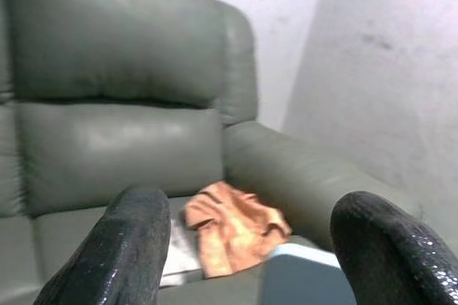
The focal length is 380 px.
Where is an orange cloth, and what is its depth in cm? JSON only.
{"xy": [239, 230], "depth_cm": 87.9}
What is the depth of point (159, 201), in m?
0.092
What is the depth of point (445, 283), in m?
0.061
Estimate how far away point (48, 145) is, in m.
0.869
